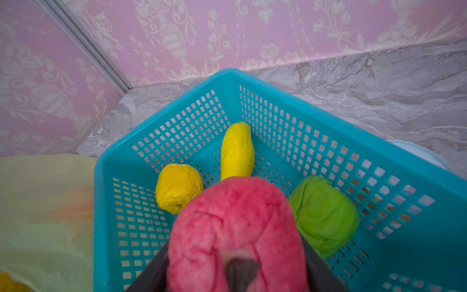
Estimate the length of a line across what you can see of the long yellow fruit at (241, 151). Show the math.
Physical size ≈ 5.2 cm
Edge pixels: (221, 151), (254, 151)
Apparent size = 254 - 221 = 33 px
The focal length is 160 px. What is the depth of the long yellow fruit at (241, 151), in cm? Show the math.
Depth = focal length × physical size / apparent size = 160 × 5.2 / 33 = 25.2 cm
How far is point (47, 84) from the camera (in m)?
0.489
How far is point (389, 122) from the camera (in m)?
0.262
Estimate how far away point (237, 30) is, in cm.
43.3
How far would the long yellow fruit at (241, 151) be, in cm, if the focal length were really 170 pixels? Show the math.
Depth = focal length × physical size / apparent size = 170 × 5.2 / 33 = 26.8 cm
